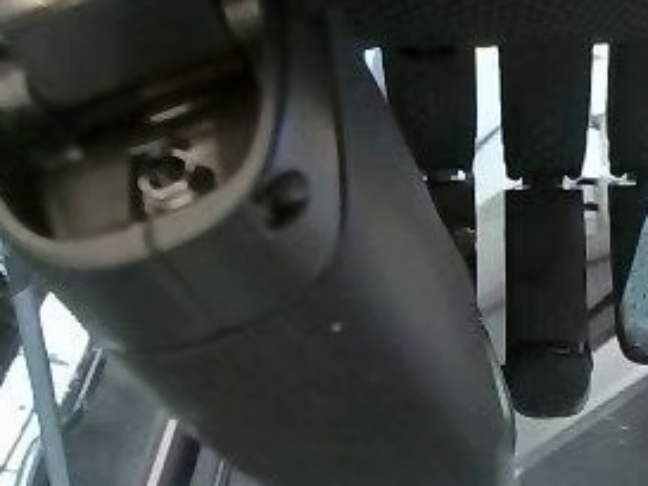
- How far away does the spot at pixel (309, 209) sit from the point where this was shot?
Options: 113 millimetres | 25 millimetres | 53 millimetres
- 53 millimetres
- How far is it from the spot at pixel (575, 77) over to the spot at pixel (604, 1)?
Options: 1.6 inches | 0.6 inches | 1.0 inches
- 1.6 inches
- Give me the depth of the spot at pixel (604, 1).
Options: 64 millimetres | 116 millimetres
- 64 millimetres
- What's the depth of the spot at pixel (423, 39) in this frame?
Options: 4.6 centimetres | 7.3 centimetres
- 7.3 centimetres
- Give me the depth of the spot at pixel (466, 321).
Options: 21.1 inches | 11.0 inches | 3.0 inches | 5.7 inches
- 3.0 inches
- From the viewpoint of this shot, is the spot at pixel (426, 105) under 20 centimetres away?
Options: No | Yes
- Yes
